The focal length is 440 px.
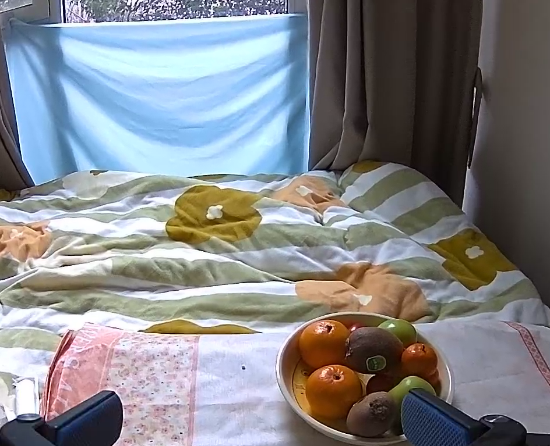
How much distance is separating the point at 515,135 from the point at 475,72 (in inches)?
11.91

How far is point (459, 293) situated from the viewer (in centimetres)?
92.5

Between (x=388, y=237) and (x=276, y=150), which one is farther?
(x=276, y=150)

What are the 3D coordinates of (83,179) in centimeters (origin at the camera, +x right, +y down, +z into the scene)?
(-65.3, -16.8, 139.0)

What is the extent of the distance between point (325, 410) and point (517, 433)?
0.35 m

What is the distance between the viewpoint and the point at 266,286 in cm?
91.9

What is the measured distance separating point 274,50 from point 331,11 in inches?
13.15

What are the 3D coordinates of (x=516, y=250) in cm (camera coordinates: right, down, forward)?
(79.5, 6.4, 127.6)

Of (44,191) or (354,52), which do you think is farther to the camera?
(44,191)

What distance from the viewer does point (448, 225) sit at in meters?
1.18

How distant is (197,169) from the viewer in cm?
168.7

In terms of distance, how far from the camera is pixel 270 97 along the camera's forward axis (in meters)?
1.64

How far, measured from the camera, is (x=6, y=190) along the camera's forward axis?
4.814 ft

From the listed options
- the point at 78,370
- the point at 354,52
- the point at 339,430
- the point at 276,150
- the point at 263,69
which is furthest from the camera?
the point at 276,150

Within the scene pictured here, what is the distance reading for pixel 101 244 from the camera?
1.06 m

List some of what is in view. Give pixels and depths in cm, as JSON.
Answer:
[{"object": "bowl", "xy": [285, 363], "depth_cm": 46.0}]

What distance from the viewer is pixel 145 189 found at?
1.28 metres

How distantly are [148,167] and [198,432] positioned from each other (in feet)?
4.59
